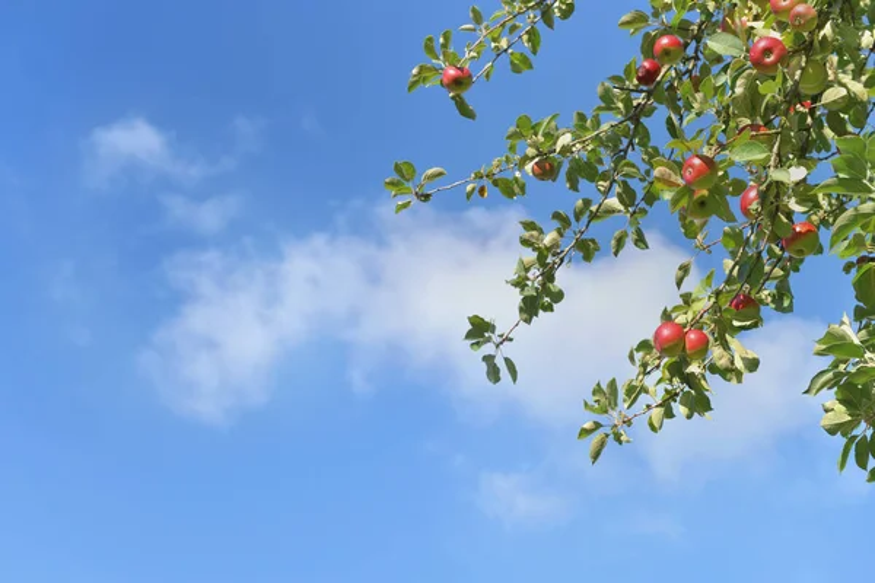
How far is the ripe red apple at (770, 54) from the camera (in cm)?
270.3
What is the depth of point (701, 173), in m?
2.65
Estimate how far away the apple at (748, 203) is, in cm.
306.4
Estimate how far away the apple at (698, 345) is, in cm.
311.3
